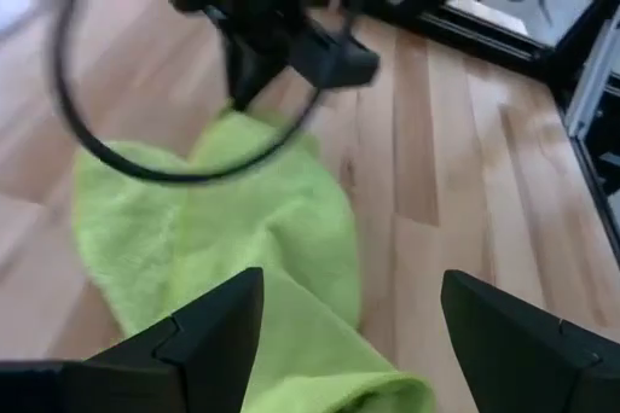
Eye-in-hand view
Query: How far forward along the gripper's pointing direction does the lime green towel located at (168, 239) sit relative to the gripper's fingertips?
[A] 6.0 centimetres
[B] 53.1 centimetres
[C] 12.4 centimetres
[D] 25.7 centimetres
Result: [C]
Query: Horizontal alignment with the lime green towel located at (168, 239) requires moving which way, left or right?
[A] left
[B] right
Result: [A]
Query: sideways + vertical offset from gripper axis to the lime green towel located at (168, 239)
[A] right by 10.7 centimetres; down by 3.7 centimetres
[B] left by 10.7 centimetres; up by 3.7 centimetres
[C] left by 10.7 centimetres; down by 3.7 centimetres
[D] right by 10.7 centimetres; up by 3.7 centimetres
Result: [C]
